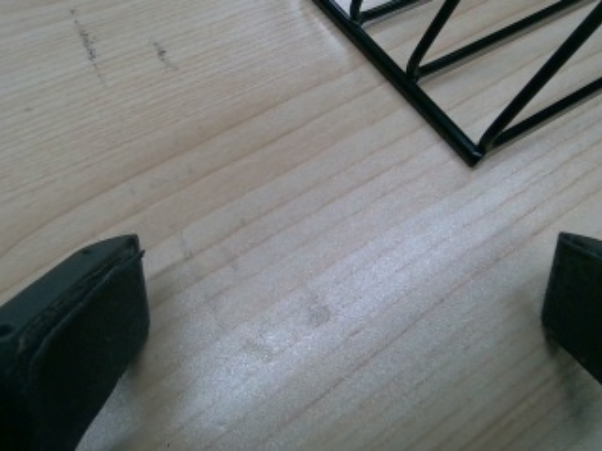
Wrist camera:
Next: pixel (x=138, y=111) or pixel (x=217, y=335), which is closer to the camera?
pixel (x=217, y=335)
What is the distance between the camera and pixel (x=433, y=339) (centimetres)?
9.3
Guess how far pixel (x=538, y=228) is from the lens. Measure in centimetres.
10.6
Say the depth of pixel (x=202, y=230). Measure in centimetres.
10.6
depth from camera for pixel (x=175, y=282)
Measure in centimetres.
10.0
